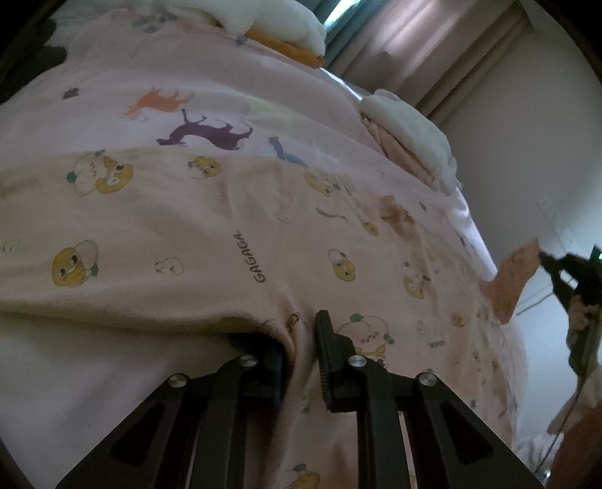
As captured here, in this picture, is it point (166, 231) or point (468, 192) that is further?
point (468, 192)

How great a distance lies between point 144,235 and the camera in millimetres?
86

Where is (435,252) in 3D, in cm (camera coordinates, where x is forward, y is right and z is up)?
(27.7, 18.2, 0.8)

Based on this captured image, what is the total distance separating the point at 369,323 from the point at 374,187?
0.706ft

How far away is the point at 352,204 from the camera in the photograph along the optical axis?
218 mm

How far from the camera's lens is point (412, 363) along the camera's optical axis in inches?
5.12

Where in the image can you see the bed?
(94, 376)

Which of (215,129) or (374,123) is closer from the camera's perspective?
(215,129)

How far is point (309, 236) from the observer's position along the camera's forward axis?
0.496 ft

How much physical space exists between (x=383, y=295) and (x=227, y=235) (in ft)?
0.371

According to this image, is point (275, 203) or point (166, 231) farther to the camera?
point (275, 203)

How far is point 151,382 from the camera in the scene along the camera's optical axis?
0.197ft

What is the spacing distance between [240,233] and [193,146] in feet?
0.296

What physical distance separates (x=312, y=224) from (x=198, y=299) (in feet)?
0.332

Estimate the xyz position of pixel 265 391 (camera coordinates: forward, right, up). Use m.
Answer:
(0.066, -0.011, -0.043)

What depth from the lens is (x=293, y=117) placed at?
281 mm

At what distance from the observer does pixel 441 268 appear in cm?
25.7

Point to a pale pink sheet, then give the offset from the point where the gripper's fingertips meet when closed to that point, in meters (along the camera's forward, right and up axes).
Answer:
(263, 87), offset (0.173, -0.059, 0.315)

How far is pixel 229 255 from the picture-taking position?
0.104 m
